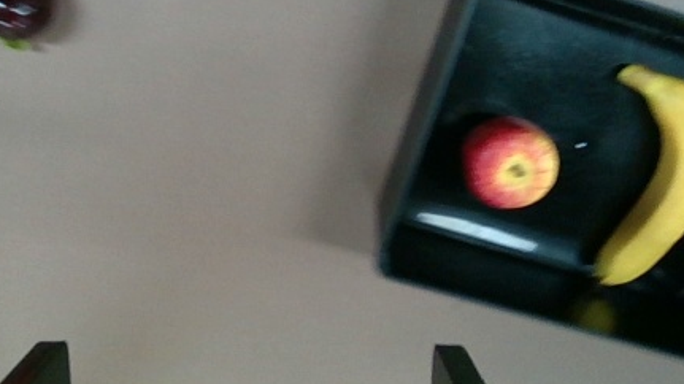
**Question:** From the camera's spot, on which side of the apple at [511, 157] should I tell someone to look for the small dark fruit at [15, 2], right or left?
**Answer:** left

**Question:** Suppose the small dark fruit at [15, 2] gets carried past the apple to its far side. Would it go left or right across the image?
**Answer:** right

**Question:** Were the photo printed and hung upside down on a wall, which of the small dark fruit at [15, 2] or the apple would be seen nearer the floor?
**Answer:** the small dark fruit

